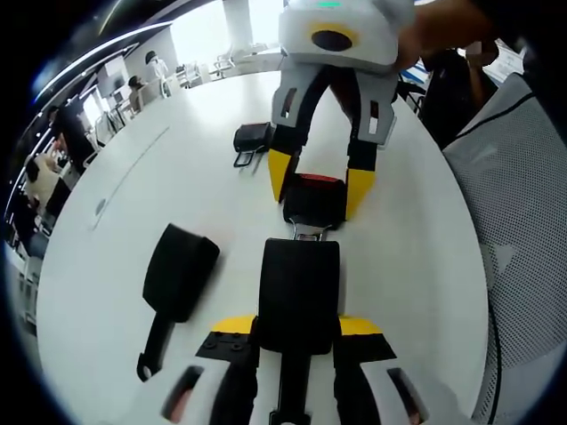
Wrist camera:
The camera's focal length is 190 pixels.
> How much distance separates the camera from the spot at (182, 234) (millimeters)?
132mm
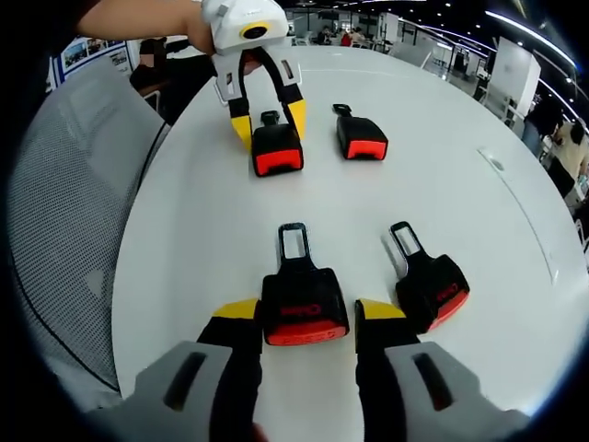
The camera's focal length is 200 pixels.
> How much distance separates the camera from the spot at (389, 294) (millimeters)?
131mm
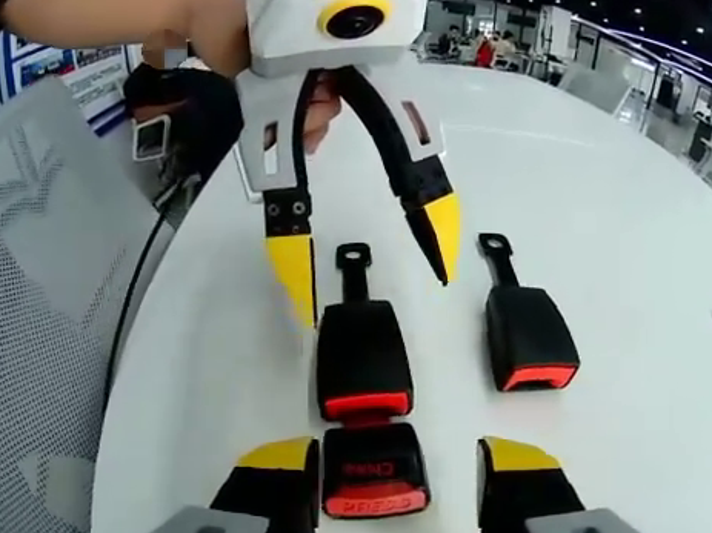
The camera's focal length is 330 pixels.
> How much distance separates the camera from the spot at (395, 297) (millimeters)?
246mm
